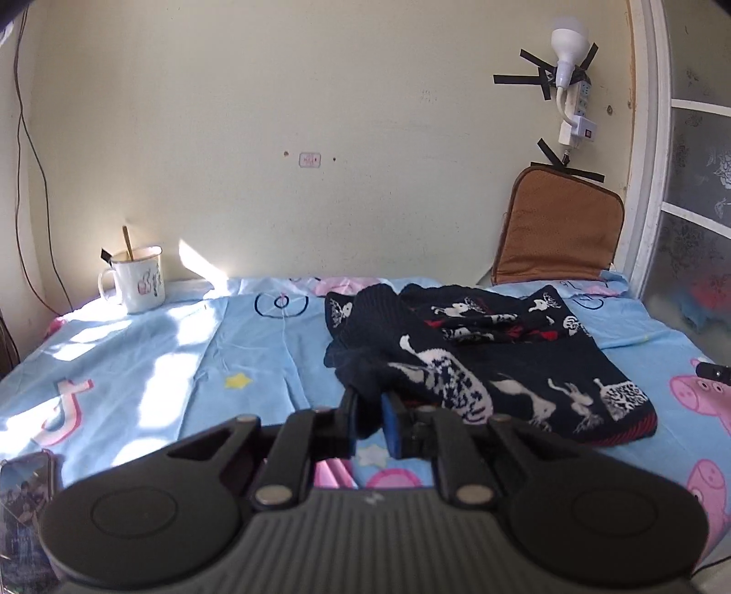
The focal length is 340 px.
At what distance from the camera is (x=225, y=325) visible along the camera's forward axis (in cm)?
41.3

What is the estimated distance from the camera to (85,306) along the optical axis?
0.42 meters

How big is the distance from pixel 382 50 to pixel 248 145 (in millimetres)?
259

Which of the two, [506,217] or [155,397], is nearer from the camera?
[155,397]

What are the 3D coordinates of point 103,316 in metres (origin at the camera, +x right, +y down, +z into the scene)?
(-0.406, 0.005, 0.398)

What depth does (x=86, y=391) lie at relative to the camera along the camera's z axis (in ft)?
0.84

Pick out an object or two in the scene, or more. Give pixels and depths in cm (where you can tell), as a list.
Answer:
- white mug (136, 281): 41.2 cm
- phone (27, 511)
- frosted door (699, 205)
- knit garment (480, 360)
- brown cushion (559, 224): 60.2 cm

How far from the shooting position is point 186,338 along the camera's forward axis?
0.37 metres

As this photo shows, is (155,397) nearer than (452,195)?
Yes

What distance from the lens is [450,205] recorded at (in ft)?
1.86

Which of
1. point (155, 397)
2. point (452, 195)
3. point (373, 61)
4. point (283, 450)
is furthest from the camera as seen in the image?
point (452, 195)

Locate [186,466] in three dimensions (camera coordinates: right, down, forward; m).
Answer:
(-0.041, 0.034, 0.062)

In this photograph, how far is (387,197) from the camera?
540 mm

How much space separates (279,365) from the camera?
0.35m

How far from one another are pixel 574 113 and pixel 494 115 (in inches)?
6.48

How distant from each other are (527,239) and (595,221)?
0.680 ft

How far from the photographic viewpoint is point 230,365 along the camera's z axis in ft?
1.11

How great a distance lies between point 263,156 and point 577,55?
58.2 cm
